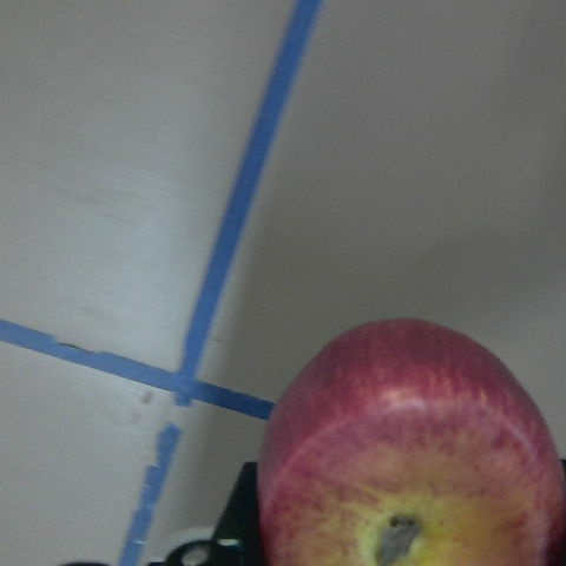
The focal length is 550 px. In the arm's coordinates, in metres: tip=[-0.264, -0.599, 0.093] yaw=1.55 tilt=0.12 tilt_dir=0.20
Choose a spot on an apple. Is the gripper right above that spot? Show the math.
Apple: pixel (412, 448)
Going straight down, the gripper lands at: (403, 480)
Error right in the image ~ 0.001 m
Error up in the image ~ 0.022 m
Image right, in the arm's axes = (cos(yaw), sin(yaw)) = (cos(1.55), sin(1.55)) = (0.021, 1.000)
Image up, in the arm's axes = (-sin(yaw), cos(yaw)) = (-1.000, 0.021)
Move = error right * image right + error up * image up = 0.001 * (0.021, 1.000) + 0.022 * (-1.000, 0.021) = (-0.022, 0.001) m
Goal = tip + move = (-0.264, -0.599) + (-0.022, 0.001) = (-0.286, -0.598) m
Length of the move = sqrt((-0.022)**2 + 0.001**2) = 0.022 m
Lined up (within 0.02 m)? 0.022 >= 0.02, so no
